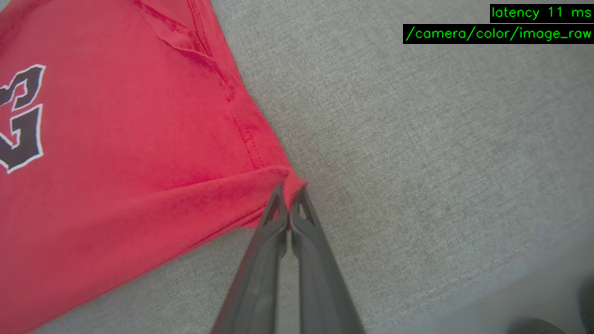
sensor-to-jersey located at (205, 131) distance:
14cm
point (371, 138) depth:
12cm
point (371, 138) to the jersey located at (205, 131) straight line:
10cm
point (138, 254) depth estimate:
13cm
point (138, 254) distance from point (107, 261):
2cm
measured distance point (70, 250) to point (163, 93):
12cm
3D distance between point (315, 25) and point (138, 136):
14cm
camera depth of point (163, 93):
15cm
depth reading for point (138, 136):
15cm
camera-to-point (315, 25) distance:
14cm
